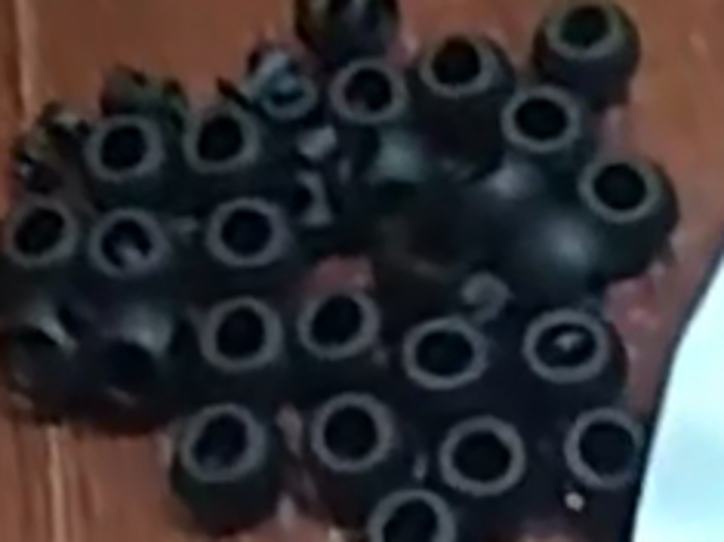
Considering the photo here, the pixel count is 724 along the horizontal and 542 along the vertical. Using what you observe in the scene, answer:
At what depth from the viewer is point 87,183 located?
30.7cm

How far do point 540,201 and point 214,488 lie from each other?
5.9cm

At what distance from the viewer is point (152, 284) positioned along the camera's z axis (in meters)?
0.294

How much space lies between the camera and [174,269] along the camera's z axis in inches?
11.61

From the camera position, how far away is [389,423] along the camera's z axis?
27.8 centimetres

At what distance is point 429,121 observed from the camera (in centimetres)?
29.9

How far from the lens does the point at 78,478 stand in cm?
29.4

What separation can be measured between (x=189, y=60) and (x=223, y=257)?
42 mm

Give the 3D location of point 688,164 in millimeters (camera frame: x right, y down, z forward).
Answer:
(47, -15, 300)

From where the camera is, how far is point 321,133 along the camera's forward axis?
0.998ft

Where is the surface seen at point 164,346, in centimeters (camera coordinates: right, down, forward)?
(-2.7, 1.0, 28.7)

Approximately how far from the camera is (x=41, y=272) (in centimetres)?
29.8

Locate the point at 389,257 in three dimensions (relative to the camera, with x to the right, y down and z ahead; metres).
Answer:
(0.004, -0.002, 0.290)

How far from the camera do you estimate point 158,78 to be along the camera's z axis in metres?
0.320
